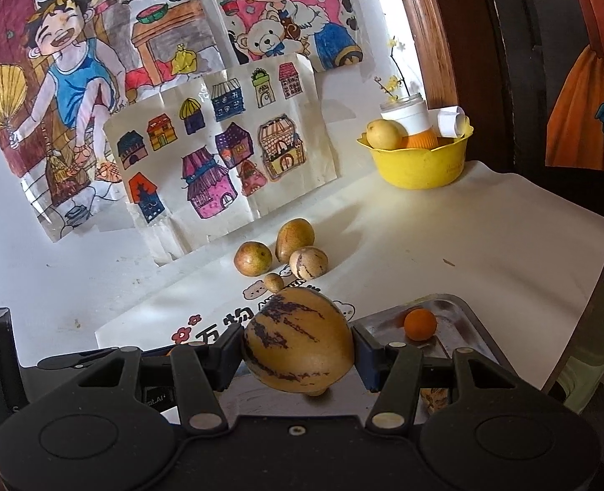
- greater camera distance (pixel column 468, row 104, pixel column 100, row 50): pixel column 468, row 104
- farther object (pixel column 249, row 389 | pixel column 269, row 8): pixel column 269, row 8
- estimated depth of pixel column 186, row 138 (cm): 43.6
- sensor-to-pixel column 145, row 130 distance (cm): 39.5
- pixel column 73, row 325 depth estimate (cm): 44.2
